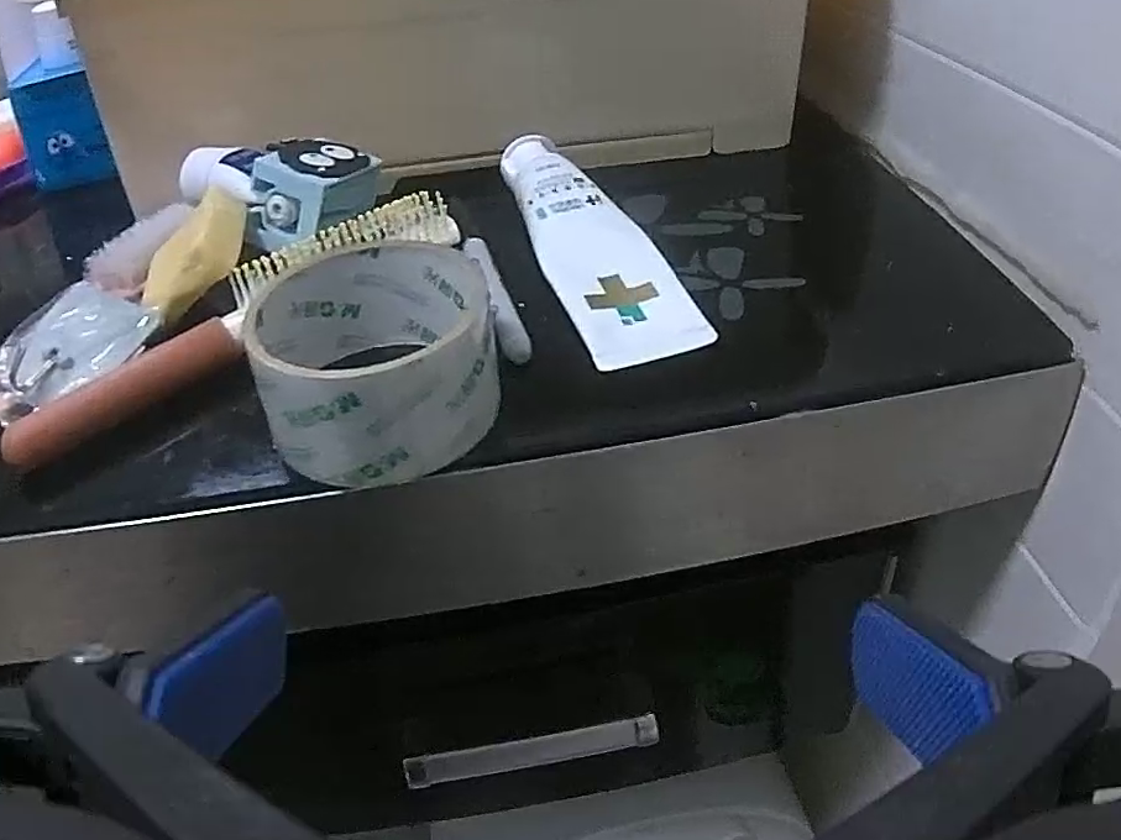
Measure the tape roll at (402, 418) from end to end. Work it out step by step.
True size ~ 7.8 cm
Edge pixels: (260, 393), (494, 339)
Size in pixels = sqrt((494 - 260)**2 + (393 - 339)**2) = 240 px
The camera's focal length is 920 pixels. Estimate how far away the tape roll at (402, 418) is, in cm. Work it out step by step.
Distance from the camera = focal length * true size / size in pixels = 920 * 7.8 / 240 = 29.9 cm
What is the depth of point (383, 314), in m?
0.348
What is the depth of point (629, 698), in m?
0.503
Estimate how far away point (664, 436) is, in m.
0.315
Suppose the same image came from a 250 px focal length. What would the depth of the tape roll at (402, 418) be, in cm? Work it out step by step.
Distance from the camera = focal length * true size / size in pixels = 250 * 7.8 / 240 = 8.1 cm
